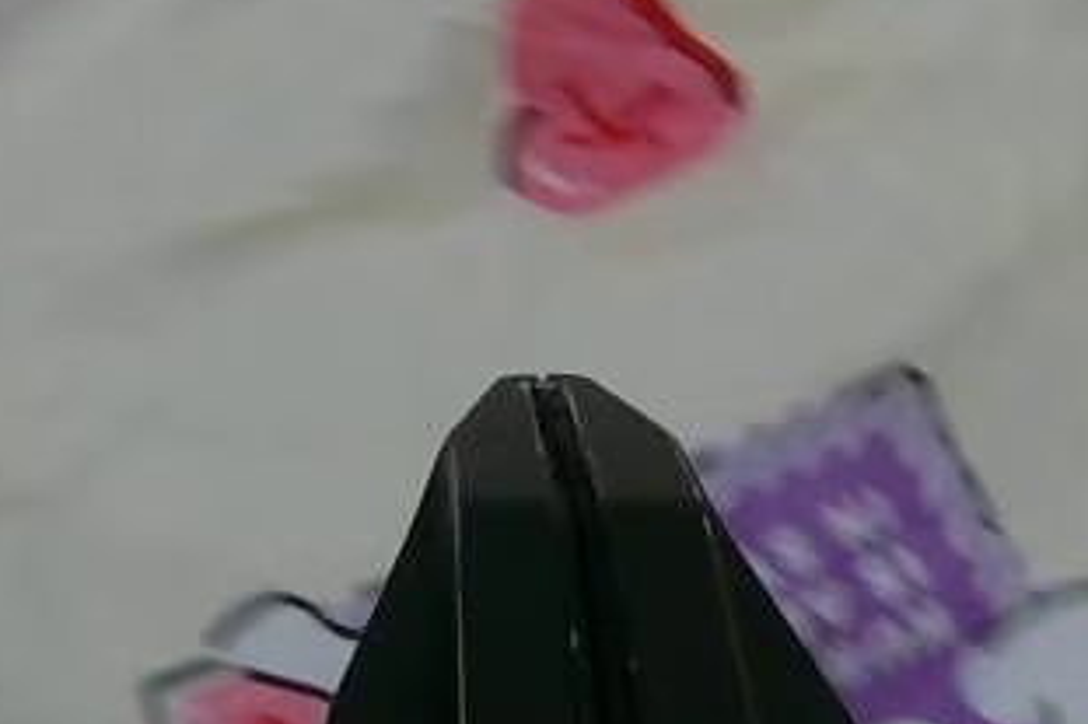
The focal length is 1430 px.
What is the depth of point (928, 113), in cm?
35.6
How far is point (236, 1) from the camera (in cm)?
36.5
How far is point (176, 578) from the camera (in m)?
0.311
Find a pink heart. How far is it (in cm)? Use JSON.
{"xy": [610, 75], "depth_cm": 35.8}
